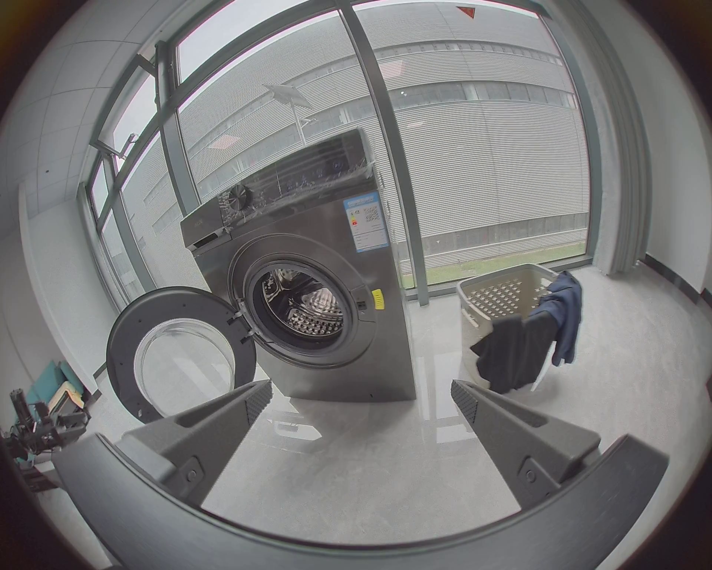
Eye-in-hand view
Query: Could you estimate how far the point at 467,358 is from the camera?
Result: 65.6cm
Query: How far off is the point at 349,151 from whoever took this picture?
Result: 30.4cm
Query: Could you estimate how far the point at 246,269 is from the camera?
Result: 48.1cm
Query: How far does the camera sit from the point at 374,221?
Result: 36.3cm
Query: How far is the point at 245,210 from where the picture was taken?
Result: 38.5cm
